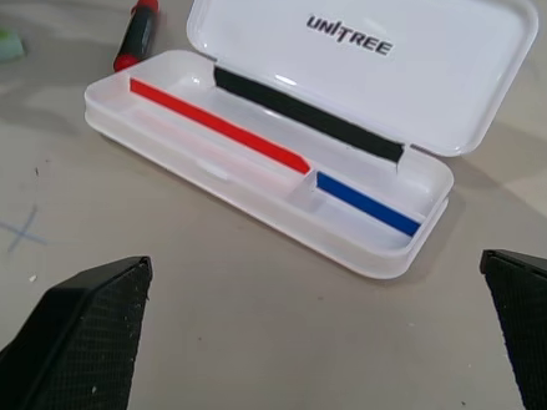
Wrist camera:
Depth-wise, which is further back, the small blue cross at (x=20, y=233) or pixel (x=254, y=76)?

Pixel (x=254, y=76).

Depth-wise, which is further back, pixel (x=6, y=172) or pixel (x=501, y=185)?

Pixel (x=501, y=185).

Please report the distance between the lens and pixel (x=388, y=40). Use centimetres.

24.1 cm.

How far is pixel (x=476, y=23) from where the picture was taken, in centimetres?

22.2 cm.

